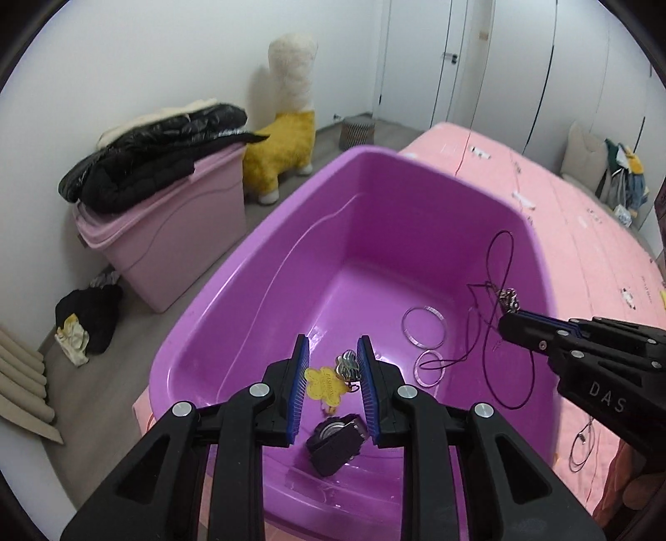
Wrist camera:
(1) Judging from the image, how far is the pink storage box located at column 175, row 233 from the purple plastic tub located at column 375, row 174? Use a full sentence.
Solution: The pink storage box located at column 175, row 233 and the purple plastic tub located at column 375, row 174 sit about 73.7 centimetres from each other.
(2) Judging from the image, how far is the black watch located at column 335, row 443 from the plush alpaca located at column 291, row 125? Use a full sentence.
Solution: The black watch located at column 335, row 443 and the plush alpaca located at column 291, row 125 sit about 149.4 centimetres from each other.
(3) Judging from the image, how far is point column 513, row 140 from point column 261, row 254? Use a full sentence.
Solution: Point column 513, row 140 and point column 261, row 254 sit about 230.6 centimetres from each other.
(4) Judging from the image, how far is point column 195, row 274 from point column 430, row 219? Use a full sentence.
Solution: Point column 195, row 274 and point column 430, row 219 sit about 92.4 centimetres from each other.
(5) Judging from the image, how far is point column 276, row 457 from point column 413, row 77? Use a full sentence.
Solution: Point column 276, row 457 and point column 413, row 77 sit about 304.5 centimetres from each other.
(6) checking depth order, the purple plastic tub located at column 375, row 174 or the pink storage box located at column 175, row 233 nearer the camera? Use a full sentence.
Solution: Checking the purple plastic tub located at column 375, row 174 against the pink storage box located at column 175, row 233, the one with less depth is the purple plastic tub.
(7) Of the two, the black watch located at column 335, row 443 and the plush alpaca located at column 291, row 125, which is closest to the camera? Use a full sentence.
Solution: When the black watch located at column 335, row 443 and the plush alpaca located at column 291, row 125 are compared by distance to the camera, the closer is the black watch.
(8) From this vantage point, how far off is point column 195, row 274? Use a full sentence.
Solution: Along the camera's viewing axis, point column 195, row 274 is 93.0 centimetres out.
